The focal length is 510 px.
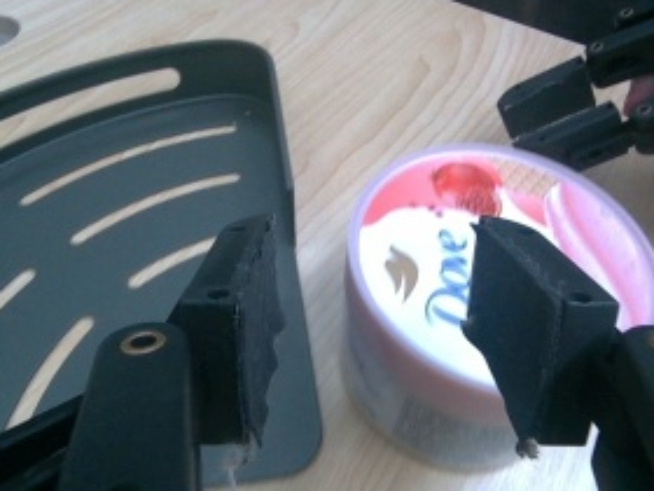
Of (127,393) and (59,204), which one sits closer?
(127,393)

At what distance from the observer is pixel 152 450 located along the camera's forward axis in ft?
0.174

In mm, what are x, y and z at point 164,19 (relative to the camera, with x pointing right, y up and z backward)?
(-119, 166, -370)

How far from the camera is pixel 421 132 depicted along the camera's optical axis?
0.985 ft

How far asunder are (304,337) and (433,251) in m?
0.079

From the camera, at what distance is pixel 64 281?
0.736ft

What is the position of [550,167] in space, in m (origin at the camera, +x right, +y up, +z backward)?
(0.080, 0.028, -0.181)

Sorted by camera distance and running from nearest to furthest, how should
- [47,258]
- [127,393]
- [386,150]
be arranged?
[127,393] → [47,258] → [386,150]

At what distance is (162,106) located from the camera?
0.298 metres

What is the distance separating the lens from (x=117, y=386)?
0.062 meters

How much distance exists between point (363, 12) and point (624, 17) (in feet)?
0.680

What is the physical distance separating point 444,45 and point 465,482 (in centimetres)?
29.4

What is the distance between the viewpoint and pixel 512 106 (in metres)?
0.226

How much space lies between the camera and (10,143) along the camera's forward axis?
0.263 metres

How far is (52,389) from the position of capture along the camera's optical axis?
0.637 ft

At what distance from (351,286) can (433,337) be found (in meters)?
0.029

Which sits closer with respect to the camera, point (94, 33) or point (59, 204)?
point (59, 204)

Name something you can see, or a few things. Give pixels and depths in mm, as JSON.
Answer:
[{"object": "tub", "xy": [442, 251], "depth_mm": 155}]
